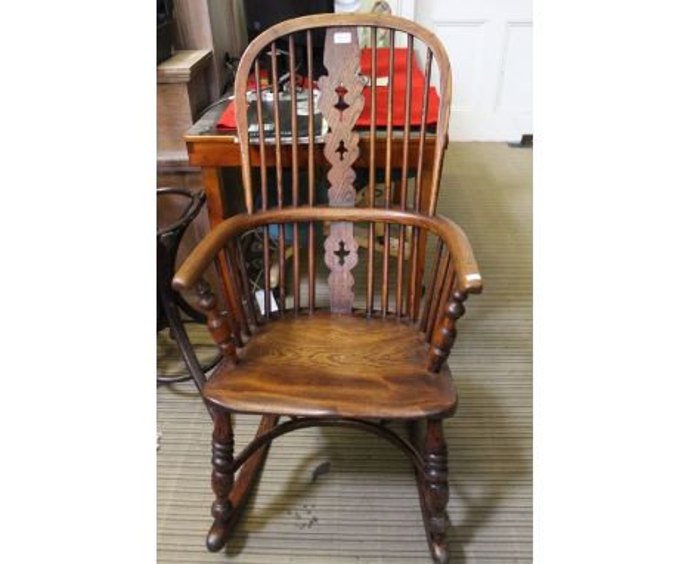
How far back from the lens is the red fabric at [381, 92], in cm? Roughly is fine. That's 185 cm.
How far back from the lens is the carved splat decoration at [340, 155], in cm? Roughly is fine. That's 146 cm.
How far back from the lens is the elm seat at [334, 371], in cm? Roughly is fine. That's 132 cm.
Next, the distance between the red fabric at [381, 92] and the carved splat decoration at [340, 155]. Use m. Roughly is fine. Estimated: 0.49 m.
